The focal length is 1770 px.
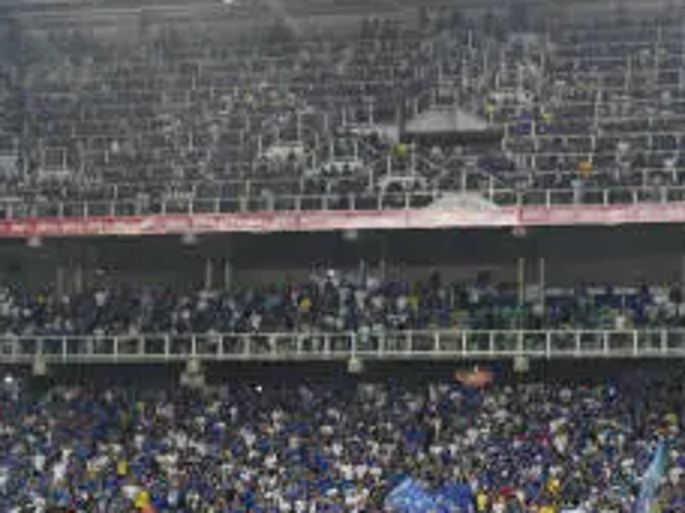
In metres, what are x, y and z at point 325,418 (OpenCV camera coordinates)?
(-0.45, 4.40, 47.89)

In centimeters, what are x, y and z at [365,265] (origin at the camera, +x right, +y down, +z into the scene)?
(65, 27, 5167)

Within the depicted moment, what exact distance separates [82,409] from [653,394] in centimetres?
1575

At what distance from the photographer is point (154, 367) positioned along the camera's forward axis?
1981 inches

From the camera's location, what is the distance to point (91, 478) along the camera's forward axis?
1821 inches

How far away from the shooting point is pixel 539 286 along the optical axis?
50359 mm

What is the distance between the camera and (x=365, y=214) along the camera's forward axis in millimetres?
47600

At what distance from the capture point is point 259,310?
50.0 metres

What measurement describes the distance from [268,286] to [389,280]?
3719 mm

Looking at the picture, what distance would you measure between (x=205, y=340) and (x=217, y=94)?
8.24 m

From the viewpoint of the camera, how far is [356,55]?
2094 inches

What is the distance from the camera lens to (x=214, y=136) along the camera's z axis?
51170 millimetres

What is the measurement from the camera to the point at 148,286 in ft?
172

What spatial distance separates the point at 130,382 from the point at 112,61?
10.5 metres

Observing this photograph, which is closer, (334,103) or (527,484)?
(527,484)

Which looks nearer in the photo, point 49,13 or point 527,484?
point 527,484

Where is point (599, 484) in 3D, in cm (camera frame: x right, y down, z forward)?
(624, 555, 4304)

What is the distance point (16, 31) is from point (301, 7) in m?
9.55

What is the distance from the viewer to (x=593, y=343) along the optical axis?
4688 centimetres

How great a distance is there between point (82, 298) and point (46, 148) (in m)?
4.52
